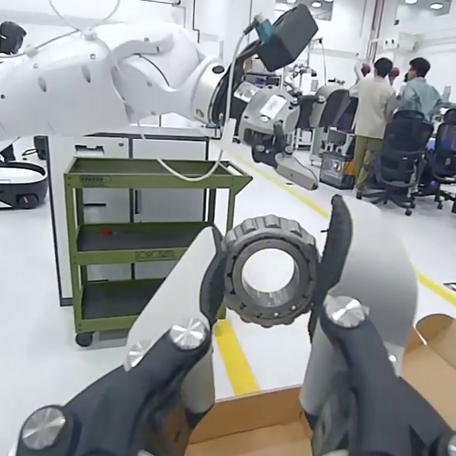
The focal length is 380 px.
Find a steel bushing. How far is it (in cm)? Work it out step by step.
Location: (256, 235)
Endpoints: (270, 215), (272, 326)
Span in the image = sqrt((272 - 270)^2 + (326 - 215)^2) = 111 px
Actual span: about 3.6 cm
Depth = focal length * actual span / span in the image = 380 * 3.6 / 111 = 12.3 cm
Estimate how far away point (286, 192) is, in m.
4.004
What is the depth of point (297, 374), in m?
1.530
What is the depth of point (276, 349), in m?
1.669
